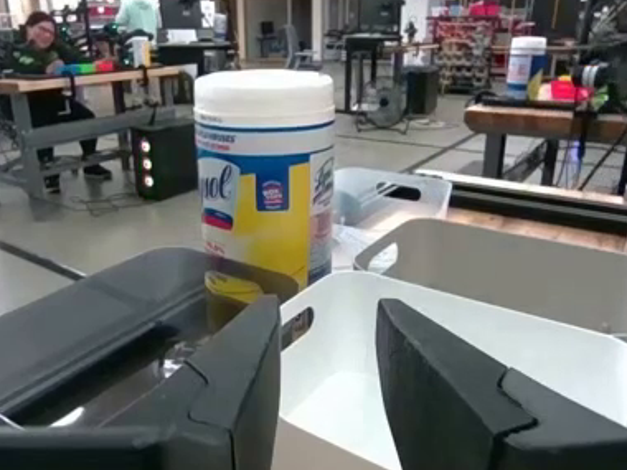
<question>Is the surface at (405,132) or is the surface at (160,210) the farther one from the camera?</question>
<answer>surface at (405,132)</answer>
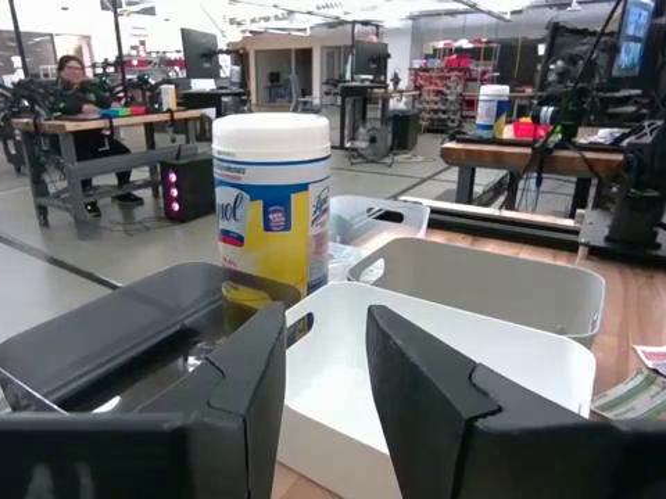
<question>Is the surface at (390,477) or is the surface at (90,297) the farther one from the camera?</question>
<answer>surface at (90,297)</answer>
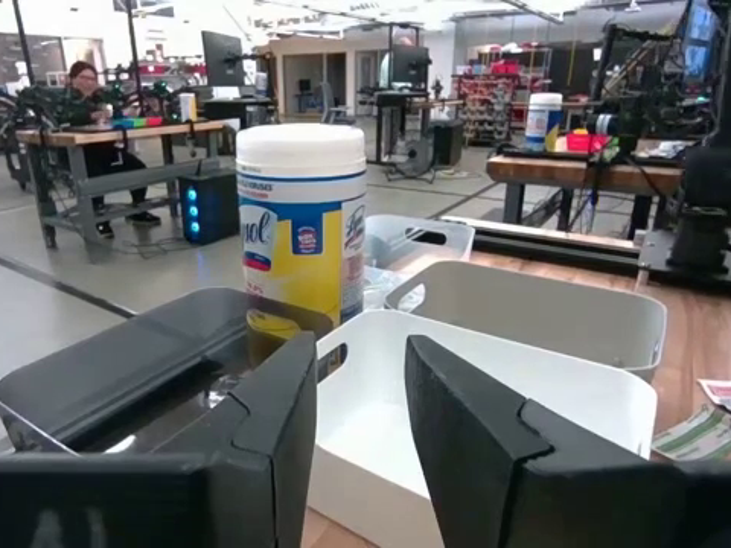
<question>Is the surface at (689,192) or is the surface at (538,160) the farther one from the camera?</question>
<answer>surface at (538,160)</answer>
